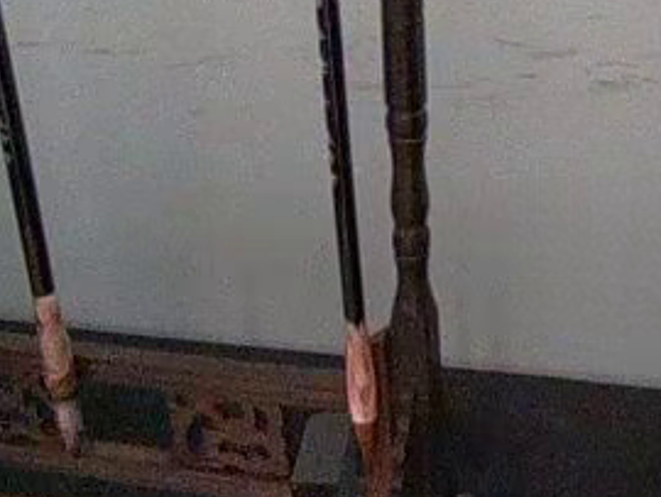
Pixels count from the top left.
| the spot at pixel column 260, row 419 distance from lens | 37.7 cm |
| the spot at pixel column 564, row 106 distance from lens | 46.1 cm |
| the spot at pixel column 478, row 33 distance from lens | 46.1 cm |
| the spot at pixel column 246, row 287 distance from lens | 58.6 cm |
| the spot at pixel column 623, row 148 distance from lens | 45.8 cm |
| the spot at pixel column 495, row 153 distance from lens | 48.6 cm |
